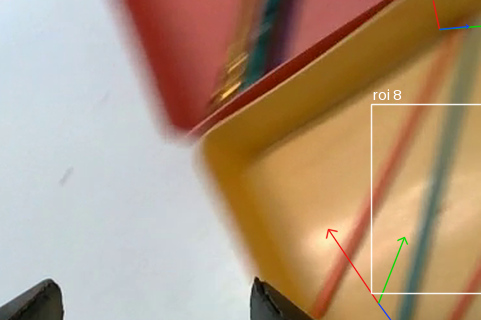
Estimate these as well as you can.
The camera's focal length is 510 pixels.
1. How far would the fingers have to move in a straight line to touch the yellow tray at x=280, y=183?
20.5 cm
